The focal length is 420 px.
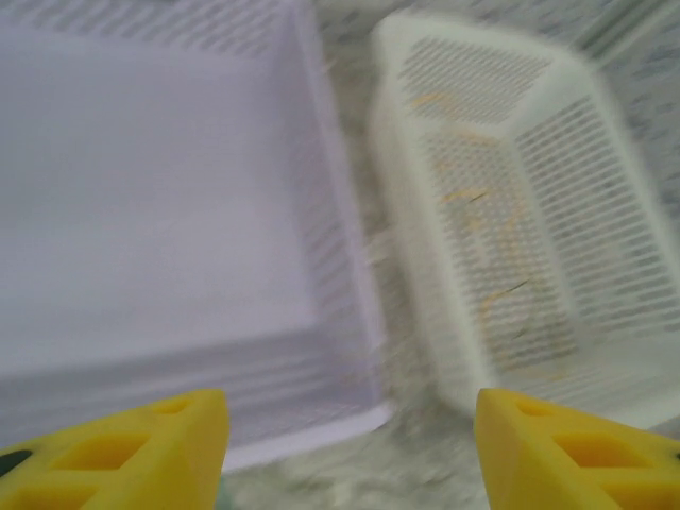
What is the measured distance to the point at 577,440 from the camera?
0.07 metres

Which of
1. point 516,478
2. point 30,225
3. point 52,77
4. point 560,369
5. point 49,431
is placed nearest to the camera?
point 516,478

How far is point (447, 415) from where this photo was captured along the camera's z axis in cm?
35.1

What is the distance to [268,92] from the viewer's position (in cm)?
38.3

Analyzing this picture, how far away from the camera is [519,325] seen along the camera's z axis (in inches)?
16.16

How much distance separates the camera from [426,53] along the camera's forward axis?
1.219 ft

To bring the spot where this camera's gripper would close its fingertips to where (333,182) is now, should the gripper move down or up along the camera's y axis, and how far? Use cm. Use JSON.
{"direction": "up", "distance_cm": 8.6}

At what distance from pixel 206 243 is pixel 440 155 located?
26.3 cm

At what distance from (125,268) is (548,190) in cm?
43.0

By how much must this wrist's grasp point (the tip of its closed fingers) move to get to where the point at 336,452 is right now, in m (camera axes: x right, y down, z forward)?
(-0.008, 0.110, 0.213)

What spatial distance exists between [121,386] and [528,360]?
350 millimetres

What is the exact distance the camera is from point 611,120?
1.373 feet

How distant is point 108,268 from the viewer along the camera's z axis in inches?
11.24

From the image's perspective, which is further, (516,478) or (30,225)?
(30,225)

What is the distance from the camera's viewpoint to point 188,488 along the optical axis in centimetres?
7.4

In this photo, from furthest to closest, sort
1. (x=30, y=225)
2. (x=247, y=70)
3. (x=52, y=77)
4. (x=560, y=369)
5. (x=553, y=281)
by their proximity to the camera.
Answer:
(x=553, y=281) → (x=560, y=369) → (x=247, y=70) → (x=52, y=77) → (x=30, y=225)

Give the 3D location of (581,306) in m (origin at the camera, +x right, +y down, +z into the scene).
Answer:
(0.248, 0.053, 0.434)

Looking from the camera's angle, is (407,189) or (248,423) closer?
(248,423)

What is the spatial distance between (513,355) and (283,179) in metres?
0.27

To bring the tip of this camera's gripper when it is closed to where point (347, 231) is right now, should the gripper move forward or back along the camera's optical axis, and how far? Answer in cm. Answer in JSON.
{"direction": "forward", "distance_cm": 18.5}

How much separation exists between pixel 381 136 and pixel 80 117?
247mm

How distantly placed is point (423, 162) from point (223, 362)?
7.89 inches

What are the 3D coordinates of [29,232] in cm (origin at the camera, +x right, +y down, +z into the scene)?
(-21.0, -1.6, 27.4)

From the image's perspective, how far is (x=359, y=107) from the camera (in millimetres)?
432

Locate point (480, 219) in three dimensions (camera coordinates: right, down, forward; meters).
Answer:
(0.142, -0.038, 0.436)

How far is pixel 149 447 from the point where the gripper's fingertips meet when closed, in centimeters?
4.3

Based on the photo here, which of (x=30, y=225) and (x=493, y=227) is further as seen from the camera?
(x=493, y=227)
